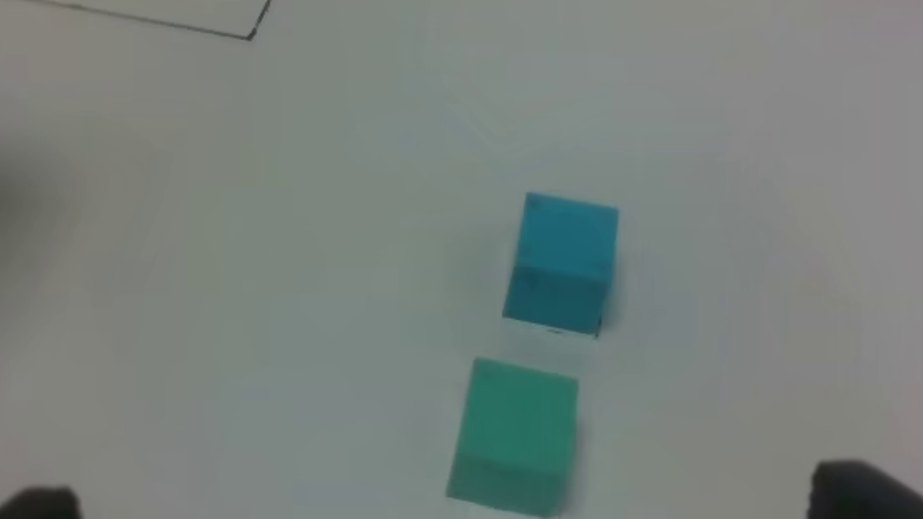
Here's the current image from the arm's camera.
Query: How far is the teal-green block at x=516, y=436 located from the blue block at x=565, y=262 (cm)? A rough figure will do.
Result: 8
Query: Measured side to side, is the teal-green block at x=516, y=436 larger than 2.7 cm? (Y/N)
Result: Y.
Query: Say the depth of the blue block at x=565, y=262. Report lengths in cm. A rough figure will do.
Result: 40
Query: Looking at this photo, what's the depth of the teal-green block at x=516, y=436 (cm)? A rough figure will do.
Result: 35
